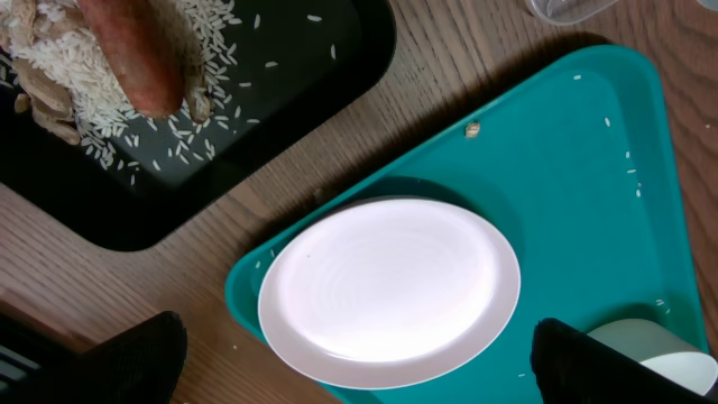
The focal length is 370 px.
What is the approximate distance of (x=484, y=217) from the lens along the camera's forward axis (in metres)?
0.253

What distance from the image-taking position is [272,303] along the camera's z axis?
0.253m

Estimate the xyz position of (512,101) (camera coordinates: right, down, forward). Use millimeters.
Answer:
(89, -60, 212)

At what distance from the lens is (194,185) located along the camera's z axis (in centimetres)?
21.0

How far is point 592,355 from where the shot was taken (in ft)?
0.240

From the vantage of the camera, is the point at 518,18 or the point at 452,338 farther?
the point at 452,338

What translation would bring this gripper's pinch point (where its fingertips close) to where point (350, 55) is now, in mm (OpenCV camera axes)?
(-4, -111, 94)

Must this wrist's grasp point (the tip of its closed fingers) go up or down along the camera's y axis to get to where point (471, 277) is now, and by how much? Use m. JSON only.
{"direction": "down", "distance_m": 0.023}

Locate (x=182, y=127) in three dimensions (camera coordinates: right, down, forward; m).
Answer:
(-0.097, -0.042, 0.199)

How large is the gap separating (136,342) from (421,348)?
0.888 ft

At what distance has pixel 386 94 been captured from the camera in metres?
0.207

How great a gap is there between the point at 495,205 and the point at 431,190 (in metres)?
0.049

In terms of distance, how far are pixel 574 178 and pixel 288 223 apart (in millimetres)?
195

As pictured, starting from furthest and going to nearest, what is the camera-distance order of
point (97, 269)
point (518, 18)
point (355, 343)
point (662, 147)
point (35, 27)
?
point (355, 343) → point (97, 269) → point (662, 147) → point (518, 18) → point (35, 27)

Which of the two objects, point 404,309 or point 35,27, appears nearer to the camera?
point 35,27

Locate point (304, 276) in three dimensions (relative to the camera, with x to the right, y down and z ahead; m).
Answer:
(-0.039, 0.052, 0.258)

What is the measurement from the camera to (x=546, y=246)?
27.3cm

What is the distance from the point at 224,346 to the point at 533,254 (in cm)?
25.5

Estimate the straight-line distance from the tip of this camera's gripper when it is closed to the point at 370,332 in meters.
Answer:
0.215

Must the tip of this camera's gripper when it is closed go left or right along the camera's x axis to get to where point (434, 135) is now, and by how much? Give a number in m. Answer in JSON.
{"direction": "right", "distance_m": 0.043}

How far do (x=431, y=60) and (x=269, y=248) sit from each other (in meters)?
0.148

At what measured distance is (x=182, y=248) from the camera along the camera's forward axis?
0.799 ft

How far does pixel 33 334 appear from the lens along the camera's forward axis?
26.4 centimetres

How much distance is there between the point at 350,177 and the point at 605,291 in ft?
0.804

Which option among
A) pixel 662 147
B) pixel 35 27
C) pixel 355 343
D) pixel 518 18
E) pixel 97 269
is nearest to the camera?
pixel 35 27

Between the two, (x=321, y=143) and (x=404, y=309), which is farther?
(x=404, y=309)

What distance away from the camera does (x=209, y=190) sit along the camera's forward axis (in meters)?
0.198
